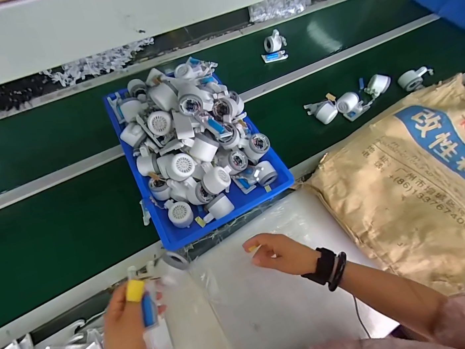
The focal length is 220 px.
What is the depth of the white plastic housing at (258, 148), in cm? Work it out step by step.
Edges: (267, 136), (247, 158)
True span: about 8.0 cm
Span in the image = sqrt((267 - 247)^2 + (158 - 136)^2) = 30 px
Depth = focal length * true span / span in the image = 220 * 8.0 / 30 = 58.7 cm
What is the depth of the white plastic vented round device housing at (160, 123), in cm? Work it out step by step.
Edges: (146, 122), (172, 122)
True span: about 6.3 cm
Span in the image = 172 - 146 = 26 px
Depth = focal length * true span / span in the image = 220 * 6.3 / 26 = 53.3 cm
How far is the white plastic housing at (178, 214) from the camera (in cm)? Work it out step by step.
Edges: (167, 214), (193, 214)
True span: about 6.8 cm
Span in the image = 193 - 167 = 26 px
Depth = focal length * true span / span in the image = 220 * 6.8 / 26 = 57.5 cm
